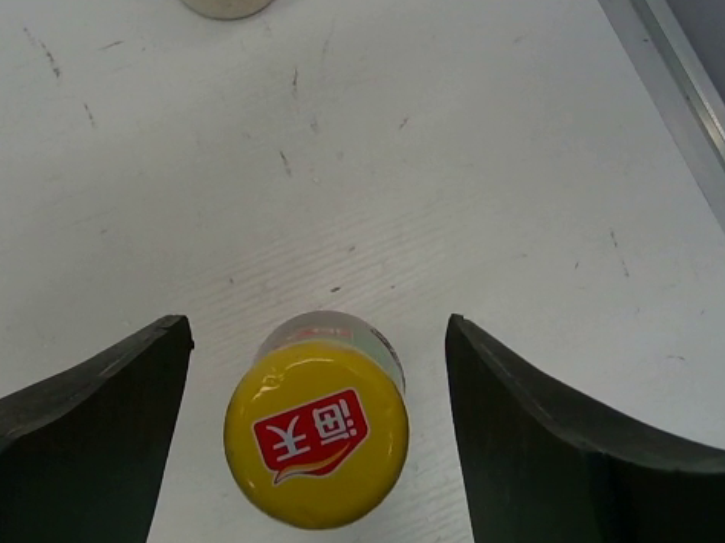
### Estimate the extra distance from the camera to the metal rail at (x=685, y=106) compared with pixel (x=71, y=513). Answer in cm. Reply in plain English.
Close to 23.7 centimetres.

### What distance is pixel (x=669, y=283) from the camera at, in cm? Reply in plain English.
Maybe 30.3 centimetres.

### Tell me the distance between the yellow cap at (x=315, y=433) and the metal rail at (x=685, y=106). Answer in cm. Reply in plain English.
Estimated: 30.6 centimetres.

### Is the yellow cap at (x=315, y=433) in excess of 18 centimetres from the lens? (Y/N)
N

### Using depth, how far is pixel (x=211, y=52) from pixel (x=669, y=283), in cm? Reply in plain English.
Estimated: 26.1 centimetres.

